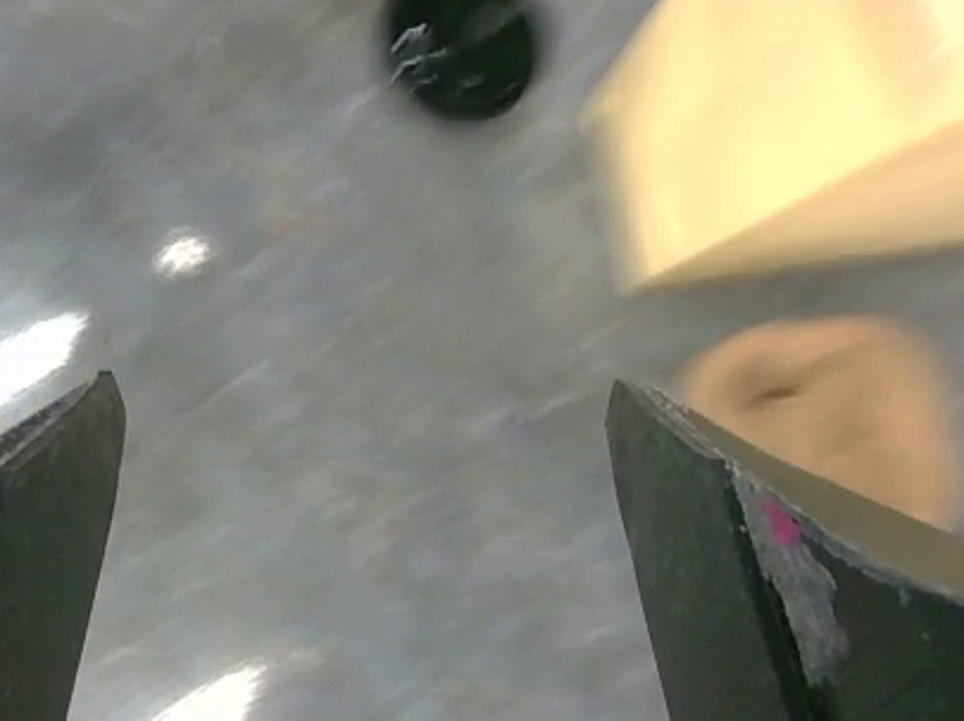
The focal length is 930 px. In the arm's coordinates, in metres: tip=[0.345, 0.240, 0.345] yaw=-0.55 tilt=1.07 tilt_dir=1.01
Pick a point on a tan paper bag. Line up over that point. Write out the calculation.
Tan paper bag: pixel (891, 60)
Spot straight below the gripper: (353, 451)
Error right in the image ≈ 0.146 m
Error up in the image ≈ 0.099 m
Image right, in the arm's axes = (cos(yaw), sin(yaw)) = (cos(-0.55), sin(-0.55)) = (0.853, -0.523)
Image up, in the arm's axes = (-sin(yaw), cos(yaw)) = (0.523, 0.853)
Move = error right × image right + error up × image up = 0.146 × (0.853, -0.523) + 0.099 × (0.523, 0.853) = (0.176, 0.008) m
Target = tip + move = (0.345, 0.240) + (0.176, 0.008) = (0.521, 0.248) m
Distance to move = √(0.176² + 0.008²) = 0.176 m
Already lined up (within 0.02 m)? 0.176 ≥ 0.02, so no
